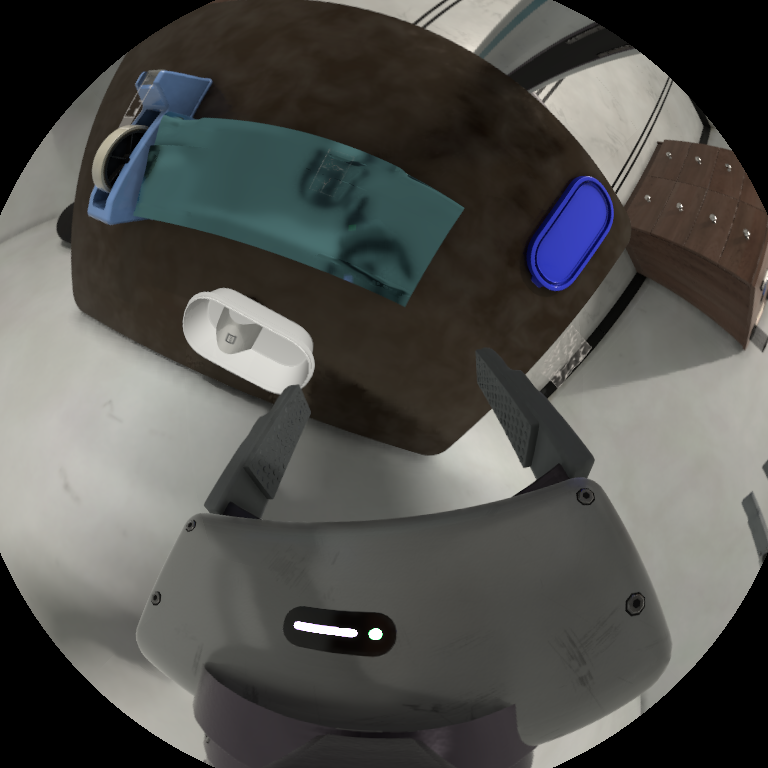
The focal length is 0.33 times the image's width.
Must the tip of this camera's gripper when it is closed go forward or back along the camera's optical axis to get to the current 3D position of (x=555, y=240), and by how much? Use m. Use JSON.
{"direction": "forward", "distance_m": 0.092}

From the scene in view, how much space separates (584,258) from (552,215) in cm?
8.8

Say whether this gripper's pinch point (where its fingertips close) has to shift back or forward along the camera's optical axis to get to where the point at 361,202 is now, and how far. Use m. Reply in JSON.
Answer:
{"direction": "forward", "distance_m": 0.031}

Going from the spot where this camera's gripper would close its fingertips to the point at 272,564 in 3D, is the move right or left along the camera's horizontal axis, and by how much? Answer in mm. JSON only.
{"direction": "left", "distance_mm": 24}

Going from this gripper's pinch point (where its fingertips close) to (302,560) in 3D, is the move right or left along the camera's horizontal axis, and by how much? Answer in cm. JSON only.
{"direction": "left", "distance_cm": 1.8}

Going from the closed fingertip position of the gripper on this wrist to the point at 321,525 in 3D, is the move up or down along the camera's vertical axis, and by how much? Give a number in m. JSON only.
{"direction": "down", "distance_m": 0.030}

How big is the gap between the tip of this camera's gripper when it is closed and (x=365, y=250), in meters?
0.14

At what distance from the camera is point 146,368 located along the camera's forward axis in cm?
30.1

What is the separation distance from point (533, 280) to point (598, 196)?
0.578ft

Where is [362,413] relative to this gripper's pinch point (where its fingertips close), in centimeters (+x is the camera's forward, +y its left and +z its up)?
(27.8, 3.8, -5.0)

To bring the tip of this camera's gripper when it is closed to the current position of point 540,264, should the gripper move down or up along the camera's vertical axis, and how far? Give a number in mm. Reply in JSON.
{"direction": "up", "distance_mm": 157}

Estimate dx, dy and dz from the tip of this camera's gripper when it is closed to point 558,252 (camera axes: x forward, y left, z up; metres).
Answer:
(0.102, -0.230, 0.175)

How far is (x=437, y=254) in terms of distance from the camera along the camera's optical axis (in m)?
0.27

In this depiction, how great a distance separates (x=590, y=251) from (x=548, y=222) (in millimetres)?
92

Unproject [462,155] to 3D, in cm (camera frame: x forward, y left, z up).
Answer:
(18.7, -8.6, 25.1)

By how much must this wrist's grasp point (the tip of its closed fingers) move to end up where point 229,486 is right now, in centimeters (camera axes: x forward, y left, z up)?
(-6.9, 6.0, -3.9)

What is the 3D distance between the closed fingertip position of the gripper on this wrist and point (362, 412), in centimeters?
28.3

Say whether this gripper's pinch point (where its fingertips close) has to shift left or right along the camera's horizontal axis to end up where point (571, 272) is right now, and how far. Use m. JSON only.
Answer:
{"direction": "right", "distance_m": 0.262}

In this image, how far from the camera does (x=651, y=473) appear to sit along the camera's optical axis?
625 mm

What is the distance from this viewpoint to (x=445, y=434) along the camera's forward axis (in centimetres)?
47.0
